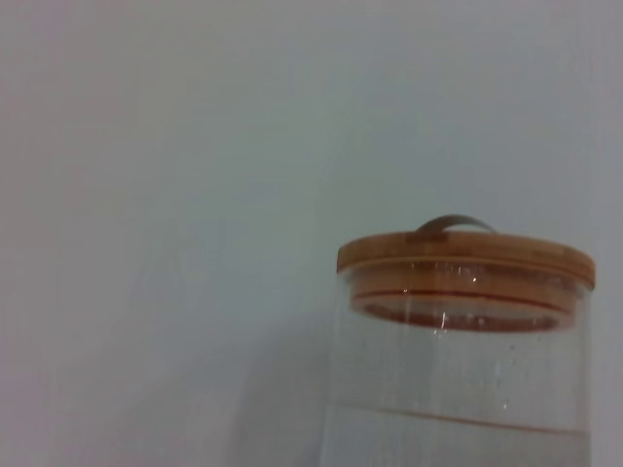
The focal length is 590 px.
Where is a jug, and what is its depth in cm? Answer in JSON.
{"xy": [459, 357], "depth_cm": 32.7}
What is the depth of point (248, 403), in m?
0.425
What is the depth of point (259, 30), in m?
0.490
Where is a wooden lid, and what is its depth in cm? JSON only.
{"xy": [431, 243], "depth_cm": 29.8}
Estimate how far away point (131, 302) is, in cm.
42.3
